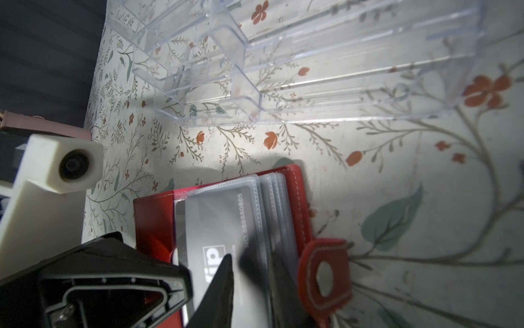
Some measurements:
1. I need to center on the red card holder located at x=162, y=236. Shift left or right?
Left.
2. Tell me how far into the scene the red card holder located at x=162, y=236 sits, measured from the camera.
About 135mm.
